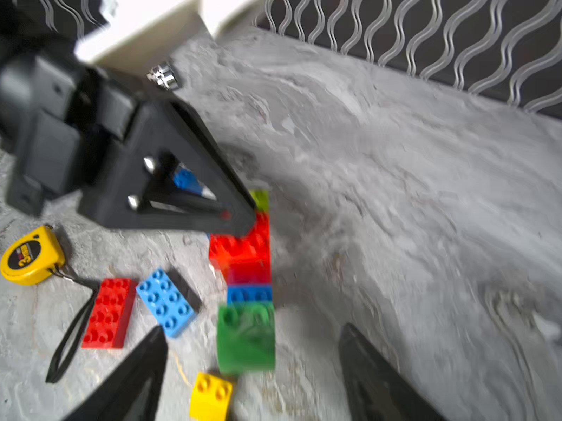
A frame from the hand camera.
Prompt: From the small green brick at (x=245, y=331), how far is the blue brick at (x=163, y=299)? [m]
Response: 0.148 meters.

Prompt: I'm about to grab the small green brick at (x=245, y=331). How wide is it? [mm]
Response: 32 millimeters.

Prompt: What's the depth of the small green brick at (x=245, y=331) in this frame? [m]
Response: 0.130 meters.

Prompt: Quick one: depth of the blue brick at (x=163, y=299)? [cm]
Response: 24.5 centimeters.

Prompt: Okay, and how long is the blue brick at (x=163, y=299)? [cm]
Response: 6.4 centimeters.

